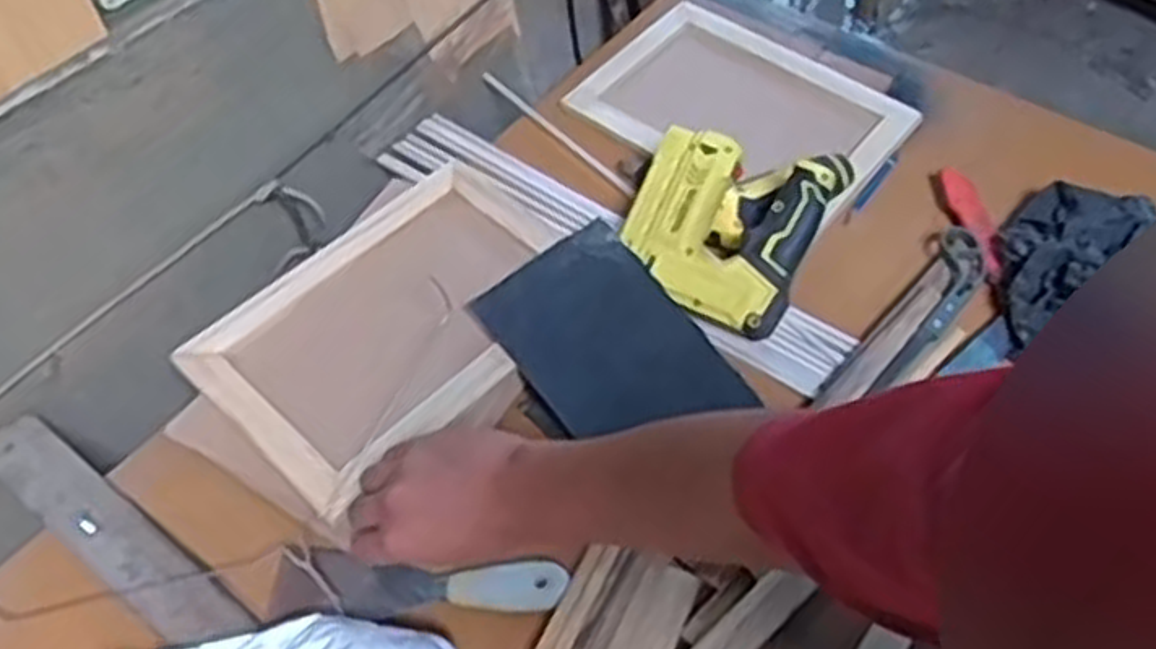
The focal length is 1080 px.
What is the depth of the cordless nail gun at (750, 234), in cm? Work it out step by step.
Edge pixels: (833, 153), (738, 335)
Actual size parallel to the image plane ~ 17.7 cm
Apparent size = sqrt((833 - 738)**2 + (335 - 153)**2) = 205 px
Depth = focal length * actual size / apparent size = 1080 * 17.7 / 205 = 93.2 cm
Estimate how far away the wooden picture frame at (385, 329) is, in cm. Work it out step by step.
Edge pixels: (224, 467), (548, 223)
Actual size parallel to the image plane ~ 33.0 cm
Apparent size = sqrt((548 - 224)**2 + (467 - 223)**2) = 406 px
Depth = focal length * actual size / apparent size = 1080 * 33.0 / 406 = 87.8 cm
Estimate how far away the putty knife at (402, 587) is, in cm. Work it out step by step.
Edge pixels: (278, 580), (566, 591)
Actual size parallel to the image plane ~ 20.0 cm
Apparent size = sqrt((566 - 278)**2 + (591 - 580)**2) = 288 px
Depth = focal length * actual size / apparent size = 1080 * 20.0 / 288 = 75.0 cm
